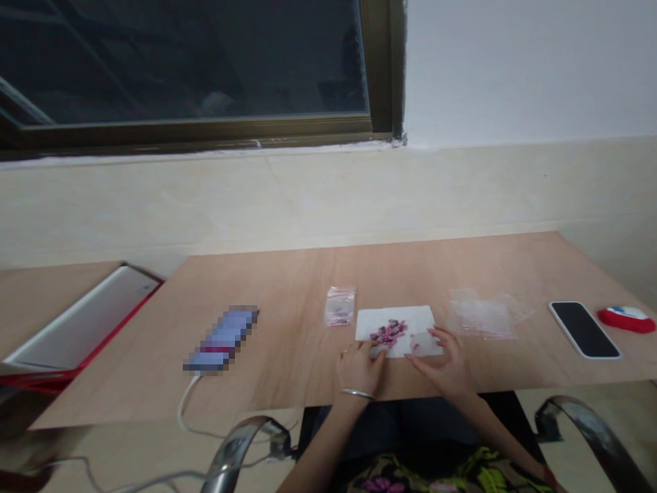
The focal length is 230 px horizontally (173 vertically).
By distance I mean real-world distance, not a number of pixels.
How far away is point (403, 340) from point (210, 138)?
0.68m

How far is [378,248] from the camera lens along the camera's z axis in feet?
2.31

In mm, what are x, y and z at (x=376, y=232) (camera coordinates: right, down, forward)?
(149, -56, 676)

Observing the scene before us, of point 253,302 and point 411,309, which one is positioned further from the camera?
point 253,302

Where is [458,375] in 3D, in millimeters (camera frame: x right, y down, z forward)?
(185, 247, 283)

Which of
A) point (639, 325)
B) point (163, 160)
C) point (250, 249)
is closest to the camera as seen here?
point (639, 325)

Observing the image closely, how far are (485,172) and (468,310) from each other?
44.9 centimetres

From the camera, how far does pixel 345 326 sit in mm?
513

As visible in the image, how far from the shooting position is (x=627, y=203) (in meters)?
0.44

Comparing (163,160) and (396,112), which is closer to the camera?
(396,112)

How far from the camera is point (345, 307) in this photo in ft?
1.80

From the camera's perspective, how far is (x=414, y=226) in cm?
63.7

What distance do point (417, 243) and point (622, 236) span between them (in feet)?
2.18

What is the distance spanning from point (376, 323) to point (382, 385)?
147mm

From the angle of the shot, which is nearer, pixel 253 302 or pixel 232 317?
pixel 232 317

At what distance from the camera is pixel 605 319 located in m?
0.33

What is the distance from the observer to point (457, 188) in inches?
20.79

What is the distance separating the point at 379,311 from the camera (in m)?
0.51

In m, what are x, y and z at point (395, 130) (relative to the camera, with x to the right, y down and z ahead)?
(0.140, -0.319, 0.456)

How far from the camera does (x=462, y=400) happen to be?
0.891 ft

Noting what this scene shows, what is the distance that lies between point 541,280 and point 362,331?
486 mm

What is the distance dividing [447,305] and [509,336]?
0.15 metres

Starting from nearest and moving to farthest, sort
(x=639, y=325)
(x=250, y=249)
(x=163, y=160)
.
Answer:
(x=639, y=325), (x=163, y=160), (x=250, y=249)
